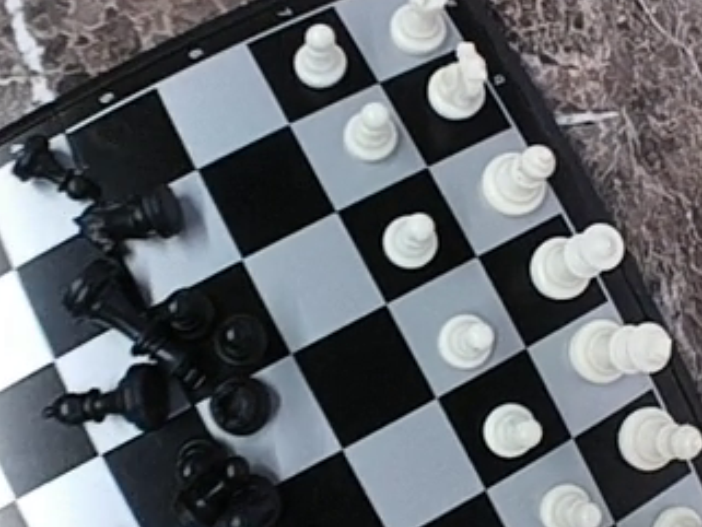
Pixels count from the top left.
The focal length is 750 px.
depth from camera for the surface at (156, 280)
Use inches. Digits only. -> 8.6
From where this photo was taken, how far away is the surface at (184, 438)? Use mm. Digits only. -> 211
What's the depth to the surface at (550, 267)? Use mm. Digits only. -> 219
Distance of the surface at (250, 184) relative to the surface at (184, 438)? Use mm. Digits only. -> 78
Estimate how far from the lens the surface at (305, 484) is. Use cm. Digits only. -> 21.1
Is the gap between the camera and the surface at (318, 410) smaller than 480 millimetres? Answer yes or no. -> Yes.
